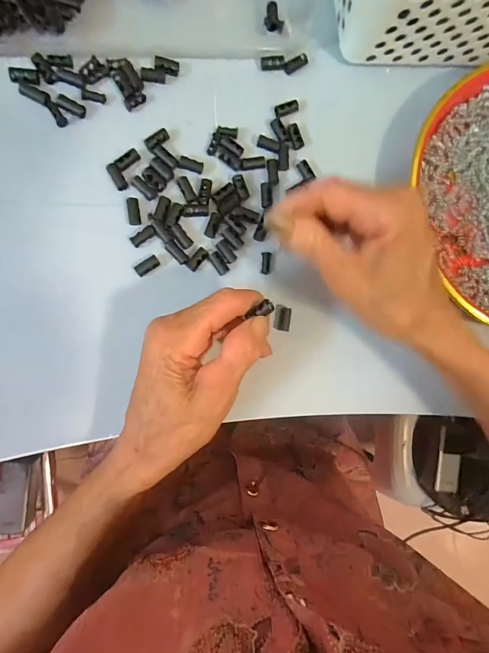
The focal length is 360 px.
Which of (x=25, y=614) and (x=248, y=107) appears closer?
(x=25, y=614)

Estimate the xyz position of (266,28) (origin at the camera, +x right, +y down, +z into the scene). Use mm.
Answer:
(17, -233, 280)

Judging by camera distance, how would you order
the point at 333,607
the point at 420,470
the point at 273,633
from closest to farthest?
the point at 273,633
the point at 333,607
the point at 420,470

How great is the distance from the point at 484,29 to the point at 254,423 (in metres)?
0.400

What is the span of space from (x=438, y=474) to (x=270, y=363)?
23.79 inches

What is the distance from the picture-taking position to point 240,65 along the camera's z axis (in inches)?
11.09

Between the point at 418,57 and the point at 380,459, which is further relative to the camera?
the point at 380,459

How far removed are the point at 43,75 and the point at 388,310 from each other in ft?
0.920

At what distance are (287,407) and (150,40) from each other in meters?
0.293

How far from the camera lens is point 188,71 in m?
0.273

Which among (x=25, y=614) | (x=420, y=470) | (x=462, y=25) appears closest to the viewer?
(x=25, y=614)

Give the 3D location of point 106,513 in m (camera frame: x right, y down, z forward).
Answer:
(-0.086, 0.116, 0.223)

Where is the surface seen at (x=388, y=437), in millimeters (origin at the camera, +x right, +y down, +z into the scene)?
(300, 232, 745)

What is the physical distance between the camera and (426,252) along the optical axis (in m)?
0.190

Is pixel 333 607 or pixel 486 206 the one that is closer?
pixel 333 607

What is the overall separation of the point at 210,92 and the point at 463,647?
15.11 inches

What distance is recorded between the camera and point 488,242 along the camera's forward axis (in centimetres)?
30.0

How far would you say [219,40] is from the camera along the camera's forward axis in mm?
278

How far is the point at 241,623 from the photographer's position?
0.585 ft

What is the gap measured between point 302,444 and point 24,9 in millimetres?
450

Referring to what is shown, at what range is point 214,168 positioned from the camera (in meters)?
0.273

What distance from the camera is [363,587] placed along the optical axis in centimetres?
22.1

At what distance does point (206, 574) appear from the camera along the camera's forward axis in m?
0.213
